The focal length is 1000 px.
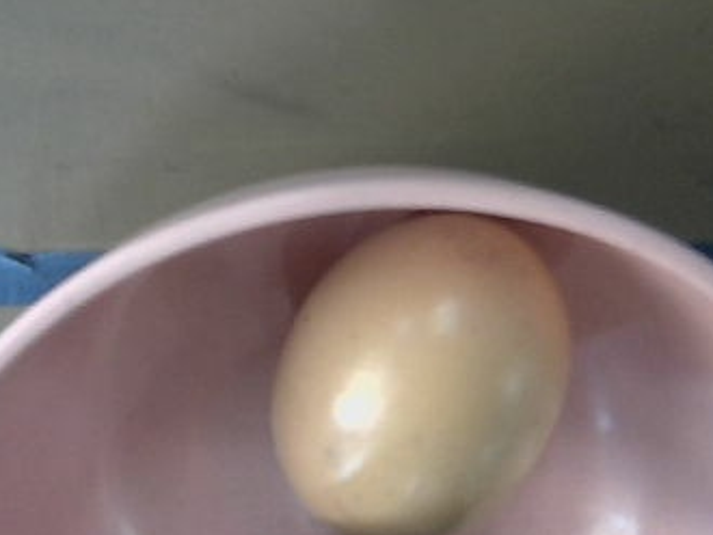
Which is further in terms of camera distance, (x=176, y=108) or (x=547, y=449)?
(x=547, y=449)

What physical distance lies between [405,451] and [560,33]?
71mm

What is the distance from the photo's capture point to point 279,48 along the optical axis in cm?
15.9

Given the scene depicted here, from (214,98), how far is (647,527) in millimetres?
104

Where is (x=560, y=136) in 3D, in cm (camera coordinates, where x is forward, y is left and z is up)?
(16.9, -3.4, 2.2)

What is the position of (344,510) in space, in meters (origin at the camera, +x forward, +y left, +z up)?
(0.157, 0.002, -0.038)

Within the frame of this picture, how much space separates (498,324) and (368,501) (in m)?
0.034

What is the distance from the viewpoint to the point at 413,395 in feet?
0.484

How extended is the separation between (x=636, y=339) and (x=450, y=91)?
0.050m

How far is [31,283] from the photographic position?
170 mm

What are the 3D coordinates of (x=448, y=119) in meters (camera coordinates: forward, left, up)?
(0.166, -0.015, 0.024)

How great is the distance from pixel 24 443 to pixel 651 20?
12.0 centimetres

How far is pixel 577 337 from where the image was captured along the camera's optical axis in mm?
171

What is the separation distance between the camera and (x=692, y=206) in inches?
6.92

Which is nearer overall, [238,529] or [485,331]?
[485,331]

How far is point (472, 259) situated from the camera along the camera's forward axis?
5.96 inches

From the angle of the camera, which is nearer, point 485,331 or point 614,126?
point 485,331

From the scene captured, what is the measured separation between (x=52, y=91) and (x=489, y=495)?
9.4cm

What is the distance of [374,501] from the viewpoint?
154 mm

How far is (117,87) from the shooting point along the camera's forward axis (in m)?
0.159

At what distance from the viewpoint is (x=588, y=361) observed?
17.2 centimetres
